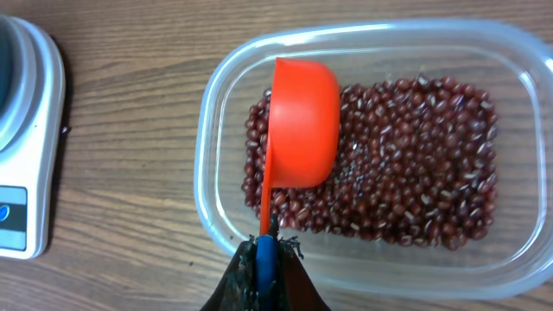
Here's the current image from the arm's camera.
> how much to nudge the hand left or right for the scale near (31, 64)
Measure in inches. Reply in plain English.
The lateral offset of the scale near (31, 64) from the gripper fingertips is 8.2 inches to the left.
> How much does the wrist need to advance for the fingertips to be even with the scale near (31, 64)? Measure in inches. Reply in plain English.
In the pointing direction, the distance still to close between the jaws and the scale near (31, 64) is 6.9 inches.
> End effector frame, image vertical: up or down toward the scale near (31, 64)? Reply in plain English.
Pointing the TCP at the scale near (31, 64) means moving it in the image up.
